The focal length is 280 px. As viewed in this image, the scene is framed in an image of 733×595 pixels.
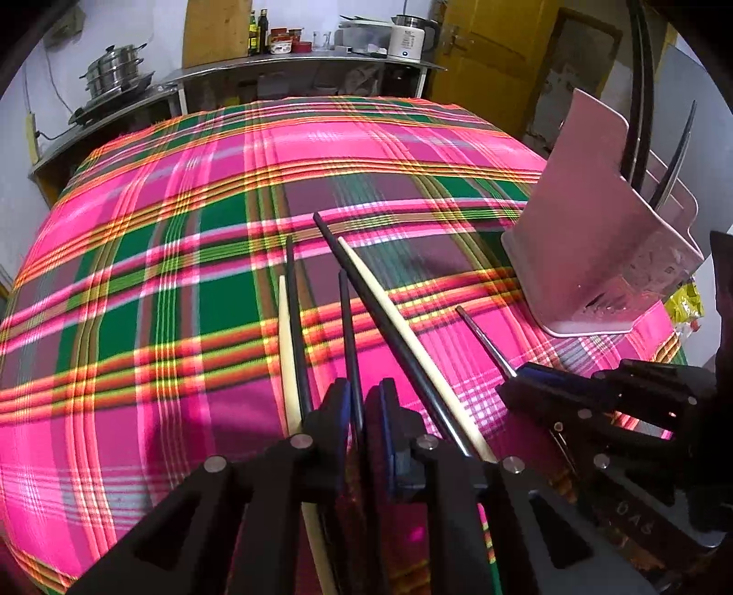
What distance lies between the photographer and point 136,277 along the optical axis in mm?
141

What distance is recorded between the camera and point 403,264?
16.9 cm

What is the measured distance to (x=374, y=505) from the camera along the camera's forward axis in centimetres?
9.9

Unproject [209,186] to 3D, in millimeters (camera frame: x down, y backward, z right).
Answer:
(-106, -191, -126)

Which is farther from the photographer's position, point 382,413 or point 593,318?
point 593,318

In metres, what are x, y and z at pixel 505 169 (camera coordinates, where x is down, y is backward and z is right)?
(-0.180, -0.282, 0.177)

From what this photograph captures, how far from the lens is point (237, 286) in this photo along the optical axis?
5.82 inches

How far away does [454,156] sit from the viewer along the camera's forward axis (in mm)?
273

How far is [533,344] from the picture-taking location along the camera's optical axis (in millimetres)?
150

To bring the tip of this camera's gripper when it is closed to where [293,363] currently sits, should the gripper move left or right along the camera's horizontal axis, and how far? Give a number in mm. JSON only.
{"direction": "left", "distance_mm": 32}

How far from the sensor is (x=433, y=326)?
0.489 feet

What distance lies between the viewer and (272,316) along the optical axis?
5.56 inches

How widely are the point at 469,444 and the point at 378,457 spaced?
0.055m

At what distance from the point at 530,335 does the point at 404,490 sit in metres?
0.135

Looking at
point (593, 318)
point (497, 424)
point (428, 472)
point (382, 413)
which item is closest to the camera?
point (428, 472)

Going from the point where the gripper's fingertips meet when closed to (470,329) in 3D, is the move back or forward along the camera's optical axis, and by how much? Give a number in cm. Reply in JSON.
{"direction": "forward", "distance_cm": 2.0}

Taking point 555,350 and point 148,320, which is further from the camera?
point 555,350

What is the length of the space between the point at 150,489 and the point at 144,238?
0.555 feet

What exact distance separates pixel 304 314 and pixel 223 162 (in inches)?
7.31

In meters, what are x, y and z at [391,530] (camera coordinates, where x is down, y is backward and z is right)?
(0.091, -0.094, 0.012)

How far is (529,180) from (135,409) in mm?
427

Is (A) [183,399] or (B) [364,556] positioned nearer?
(B) [364,556]

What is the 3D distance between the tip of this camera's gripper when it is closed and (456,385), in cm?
4.7

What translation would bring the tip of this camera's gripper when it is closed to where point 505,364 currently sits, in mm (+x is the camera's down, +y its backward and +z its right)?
(-7, -9, 79)

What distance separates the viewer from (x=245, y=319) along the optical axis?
13.8 centimetres

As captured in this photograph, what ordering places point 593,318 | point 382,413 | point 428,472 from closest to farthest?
point 428,472, point 382,413, point 593,318

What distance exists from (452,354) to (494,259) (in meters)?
0.090
